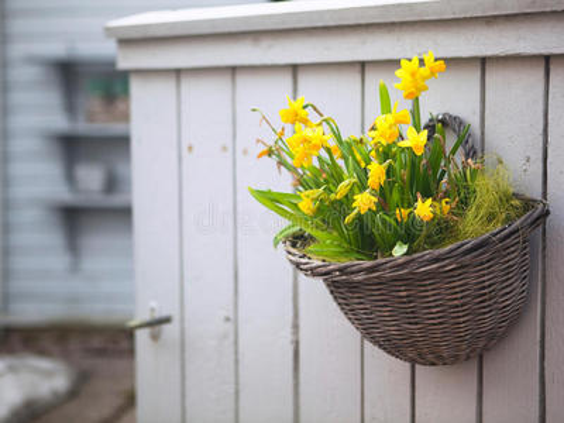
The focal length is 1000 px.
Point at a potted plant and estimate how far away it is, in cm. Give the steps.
Location: (405, 224)
Edges: (298, 100), (501, 334)
Size in pixels = √((501 − 298)² + (334 − 100)²) = 310 px
Real size ≈ 41.2 cm
Distance = focal length × real size / size in pixels = 1000 × 41.2 / 310 = 132.9 cm
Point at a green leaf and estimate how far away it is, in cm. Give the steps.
Location: (334, 251)
Edges: (306, 248), (370, 257)
Size in pixels = √((370 − 306)² + (257 − 248)²) = 65 px
Real size ≈ 8.5 cm
Distance = focal length × real size / size in pixels = 1000 × 8.5 / 65 = 130.8 cm
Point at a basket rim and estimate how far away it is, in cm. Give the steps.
Location: (444, 251)
Edges: (295, 260), (549, 212)
Size in pixels = √((549 − 295)² + (260 − 212)²) = 258 px
Real size ≈ 33.6 cm
Distance = focal length × real size / size in pixels = 1000 × 33.6 / 258 = 130.2 cm
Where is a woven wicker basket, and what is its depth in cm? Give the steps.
Location: (434, 289)
Edges: (344, 312), (528, 267)
Size in pixels = √((528 − 344)² + (312 − 267)²) = 189 px
Real size ≈ 24.5 cm
Distance = focal length × real size / size in pixels = 1000 × 24.5 / 189 = 129.6 cm
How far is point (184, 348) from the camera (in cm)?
178.1
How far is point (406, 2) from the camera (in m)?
1.477
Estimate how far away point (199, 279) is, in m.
1.756
